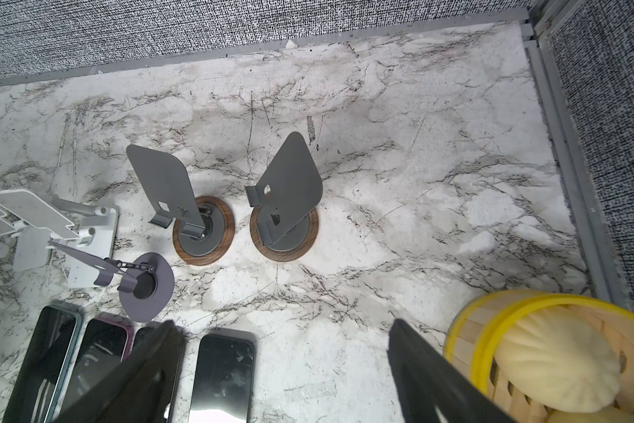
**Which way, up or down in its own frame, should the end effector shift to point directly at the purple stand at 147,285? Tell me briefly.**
Move the gripper down.

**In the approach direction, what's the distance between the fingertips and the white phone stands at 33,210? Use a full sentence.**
The forward distance from the fingertips along the gripper's axis to the white phone stands at 33,210 is 0.194m.

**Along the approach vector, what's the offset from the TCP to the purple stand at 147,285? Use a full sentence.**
Along the gripper's pointing direction, the purple stand at 147,285 lies ahead of the fingertips by 0.191m.

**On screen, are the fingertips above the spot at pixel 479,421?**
Yes.

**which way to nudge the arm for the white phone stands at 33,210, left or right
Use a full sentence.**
To line up with the white phone stands at 33,210, the gripper must shift left.

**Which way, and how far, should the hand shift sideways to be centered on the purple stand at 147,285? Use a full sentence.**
To be in line with the purple stand at 147,285, the fingertips should slide 0.192m left.

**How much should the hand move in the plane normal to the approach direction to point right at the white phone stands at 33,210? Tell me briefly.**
Go 0.306m left and 0.056m down.

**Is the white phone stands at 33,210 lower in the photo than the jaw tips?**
No.

